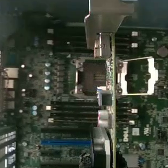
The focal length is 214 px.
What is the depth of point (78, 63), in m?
0.382
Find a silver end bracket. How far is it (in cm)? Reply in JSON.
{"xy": [106, 8], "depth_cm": 11.9}
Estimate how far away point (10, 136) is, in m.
0.342
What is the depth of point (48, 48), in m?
0.383
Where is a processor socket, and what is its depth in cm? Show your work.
Location: (88, 76)
Opposite edges: (87, 98), (89, 57)
Apparent size = √((89 - 87)² + (98 - 57)²) = 41 px
True size ≈ 7.4 cm
Depth = focal length · true size / apparent size = 214 · 7.4 / 41 = 38.6 cm
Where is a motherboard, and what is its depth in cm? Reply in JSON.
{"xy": [54, 102], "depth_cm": 37.4}
